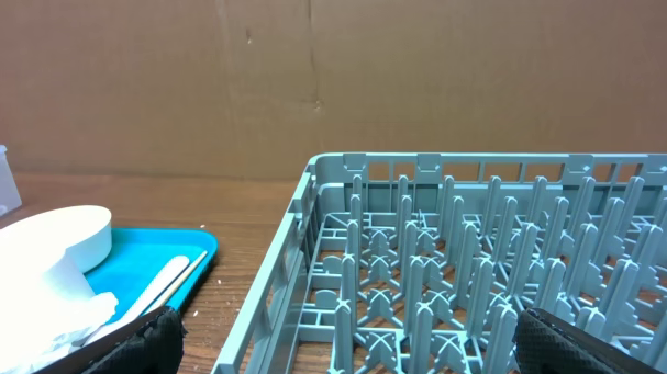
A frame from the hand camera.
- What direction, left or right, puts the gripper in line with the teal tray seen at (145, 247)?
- left
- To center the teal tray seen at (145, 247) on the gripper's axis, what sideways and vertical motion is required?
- 10.2 in to the left; 6.9 in down
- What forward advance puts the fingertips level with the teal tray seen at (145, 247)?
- about 12.1 in
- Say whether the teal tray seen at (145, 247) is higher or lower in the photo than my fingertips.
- higher
